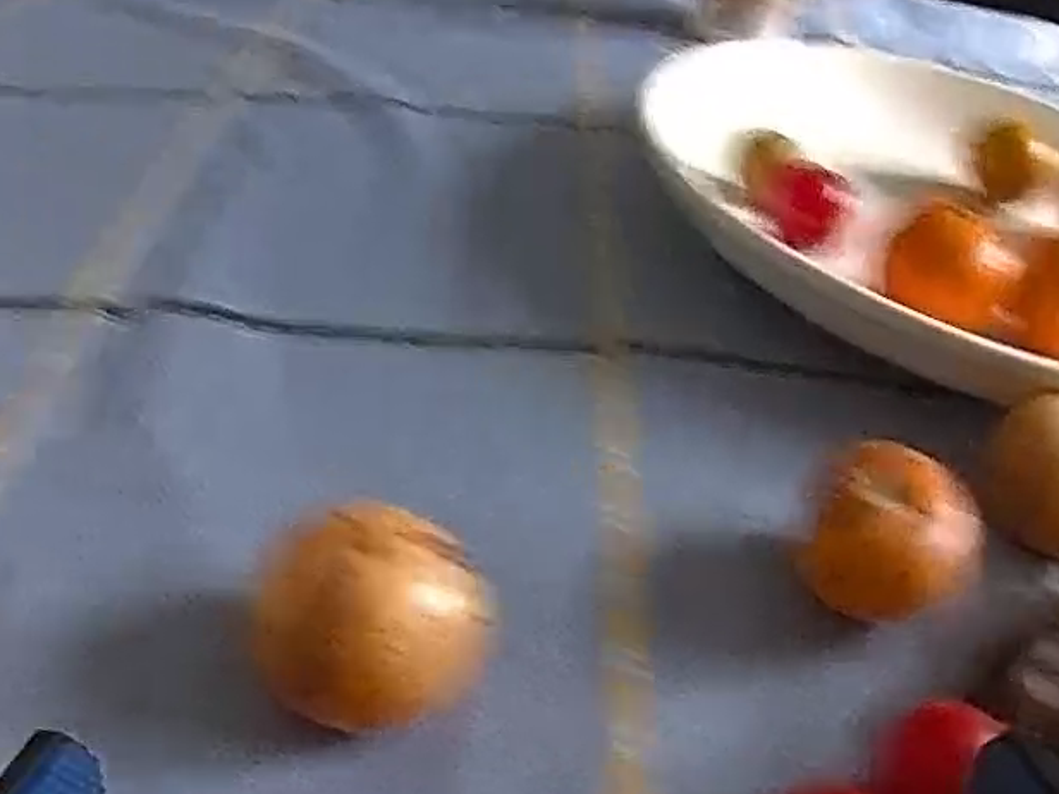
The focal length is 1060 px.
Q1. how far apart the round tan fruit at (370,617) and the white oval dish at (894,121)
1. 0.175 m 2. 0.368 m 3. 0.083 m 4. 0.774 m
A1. 2

